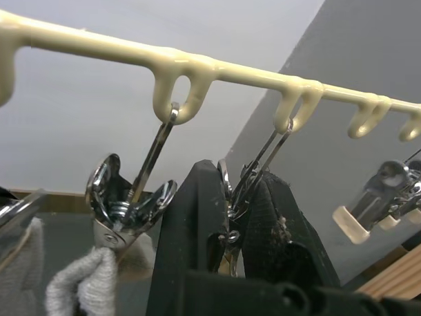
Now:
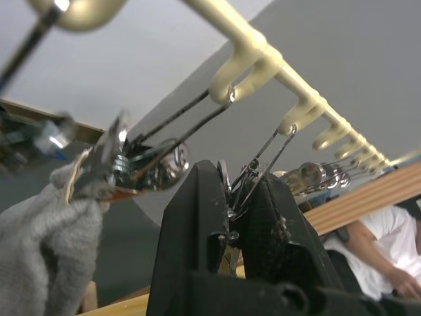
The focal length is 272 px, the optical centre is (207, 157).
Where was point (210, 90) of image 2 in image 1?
moved
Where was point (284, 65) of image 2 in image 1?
moved
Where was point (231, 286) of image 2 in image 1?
on the gripper
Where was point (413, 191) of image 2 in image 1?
out of view
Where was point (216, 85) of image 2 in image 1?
moved
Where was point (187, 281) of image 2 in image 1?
on the gripper
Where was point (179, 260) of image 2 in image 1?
on the gripper
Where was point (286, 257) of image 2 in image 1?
on the gripper
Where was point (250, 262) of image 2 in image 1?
on the gripper
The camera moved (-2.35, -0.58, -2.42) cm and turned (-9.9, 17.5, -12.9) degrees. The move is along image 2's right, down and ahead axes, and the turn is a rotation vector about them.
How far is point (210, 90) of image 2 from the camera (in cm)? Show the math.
Match in image 1: it moved, so can't triangulate
Depth ~ 10.5 cm
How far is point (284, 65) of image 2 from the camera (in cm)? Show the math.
Match in image 1: it moved, so can't triangulate
Depth ~ 10.0 cm
